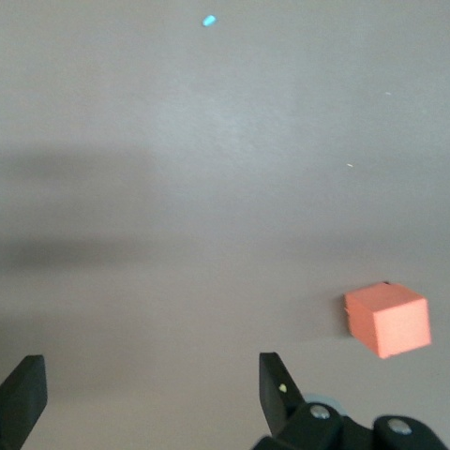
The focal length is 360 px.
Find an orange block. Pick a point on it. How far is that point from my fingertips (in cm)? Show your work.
Where the fingertips would meet: pixel (153, 358), depth ≈ 16.4 cm
Orange block: pixel (388, 316), depth ≈ 39.5 cm
Ahead = object depth − fingertip depth = 39.5 − 16.4 = 23.1 cm
Right of the fingertips ≈ 24.3 cm
Down from the fingertips ≈ 3.9 cm
Straight-line distance = √(ahead² + right² + down²) = √(23.1² + 24.3² + 3.9²) = 33.8 cm
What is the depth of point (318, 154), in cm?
40.7
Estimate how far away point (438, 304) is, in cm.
46.8
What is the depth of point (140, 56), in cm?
36.5
